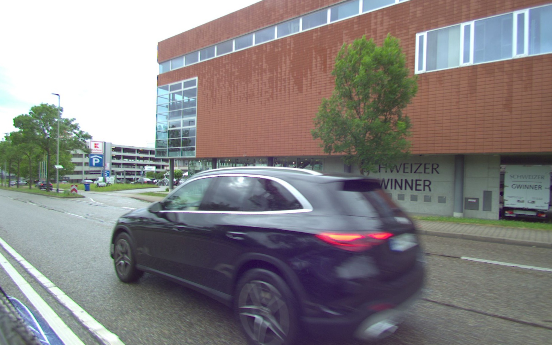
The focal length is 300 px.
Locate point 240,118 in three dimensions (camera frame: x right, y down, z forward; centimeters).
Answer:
(-334, -494, 2802)

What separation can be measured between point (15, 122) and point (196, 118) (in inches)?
750

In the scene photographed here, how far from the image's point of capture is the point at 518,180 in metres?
18.0

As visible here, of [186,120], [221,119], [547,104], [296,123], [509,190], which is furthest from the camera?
[186,120]

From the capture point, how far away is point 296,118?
80.3 feet

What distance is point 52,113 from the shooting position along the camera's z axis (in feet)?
109

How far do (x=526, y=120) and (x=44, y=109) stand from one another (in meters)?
41.5

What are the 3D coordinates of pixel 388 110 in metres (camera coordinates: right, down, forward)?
(5.35, -2.90, 14.33)

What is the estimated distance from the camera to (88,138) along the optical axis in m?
36.3

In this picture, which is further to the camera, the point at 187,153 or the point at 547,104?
the point at 187,153

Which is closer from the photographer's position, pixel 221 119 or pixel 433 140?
pixel 433 140

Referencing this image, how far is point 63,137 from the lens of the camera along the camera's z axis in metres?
33.7

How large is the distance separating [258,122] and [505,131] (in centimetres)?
1750

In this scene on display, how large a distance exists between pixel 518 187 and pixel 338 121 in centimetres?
1260

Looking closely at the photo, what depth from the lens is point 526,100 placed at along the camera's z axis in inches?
638

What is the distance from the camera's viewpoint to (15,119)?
102 feet

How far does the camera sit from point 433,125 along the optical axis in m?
18.7

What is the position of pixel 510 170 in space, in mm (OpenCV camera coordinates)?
(17200, -153, 22180)

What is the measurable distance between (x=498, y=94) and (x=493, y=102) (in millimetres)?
466

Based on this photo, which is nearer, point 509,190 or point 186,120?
point 509,190

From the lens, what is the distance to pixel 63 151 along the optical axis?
33204mm

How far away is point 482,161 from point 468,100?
4.07 metres

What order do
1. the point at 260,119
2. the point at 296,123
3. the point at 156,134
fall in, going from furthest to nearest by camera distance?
the point at 156,134, the point at 260,119, the point at 296,123
